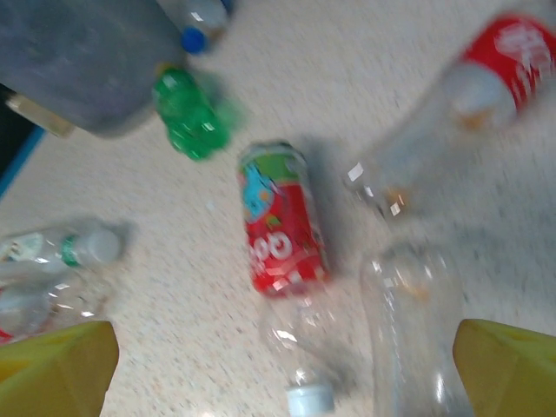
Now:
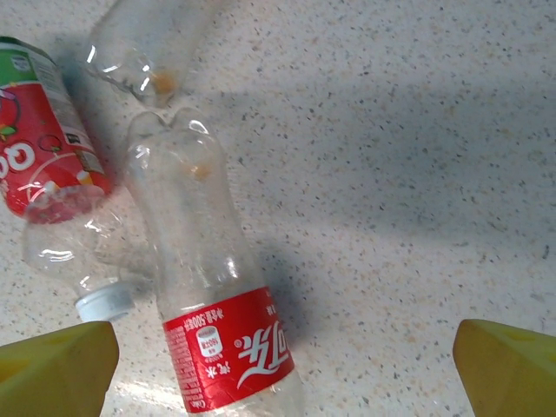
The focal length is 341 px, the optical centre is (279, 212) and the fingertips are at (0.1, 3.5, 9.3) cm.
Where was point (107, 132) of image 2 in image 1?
[330, 226]
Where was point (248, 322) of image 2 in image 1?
out of view
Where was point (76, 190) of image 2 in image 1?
[310, 283]
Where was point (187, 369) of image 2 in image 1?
out of view
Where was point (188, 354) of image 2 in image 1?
out of view
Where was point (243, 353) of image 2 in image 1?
out of view
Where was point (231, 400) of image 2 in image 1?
out of view
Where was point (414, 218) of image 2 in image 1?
out of view
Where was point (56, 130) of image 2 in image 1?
[307, 228]
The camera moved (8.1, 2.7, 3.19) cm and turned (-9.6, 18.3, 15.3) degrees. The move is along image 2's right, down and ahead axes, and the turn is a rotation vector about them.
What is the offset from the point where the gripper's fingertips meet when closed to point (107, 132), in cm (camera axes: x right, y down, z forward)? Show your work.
In image 1: (330, 226)
Lens distortion: small
Corrected for the turn = (330, 226) rotated by (9.6, -18.3, -15.3) degrees = (215, 169)
Shift in x = 215 - 107 = 108 px
Pixels from centre = 215 - 279 = -64 px
Depth = (focal length × move right - pixels from centre × move ahead) / shift = (341 × 8.1 - (-64) × 3.19) / 108 = (2762.1 - (-204.16)) / 108 = 2966.26 / 108 = 27.5 cm
Right of the camera ≈ -14.1 cm
Down from the camera ≈ -6.5 cm
Offset = (right, down, depth) - fingertips = (-14.1, -6.5, 27.5) - (0.1, 3.5, 9.3) = (-14.2, -10.0, 18.2) cm
If I closed now, would that point be between the fingertips? no
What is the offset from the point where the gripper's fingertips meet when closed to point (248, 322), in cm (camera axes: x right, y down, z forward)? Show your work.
In image 1: out of view, so can't triangulate
Depth ≈ 16.6 cm
Right of the camera = (x - centre x) × depth / focal length = (248 - 279) × 16.6 / 341 = -1.5 cm
Down from the camera = (y - centre y) × depth / focal length = (322 - 212) × 16.6 / 341 = 5.4 cm
Offset = (right, down, depth) - fingertips = (-1.5, 5.4, 16.6) - (0.1, 3.5, 9.3) = (-1.6, 1.9, 7.3) cm
If I closed now, would that point be between the fingertips? no
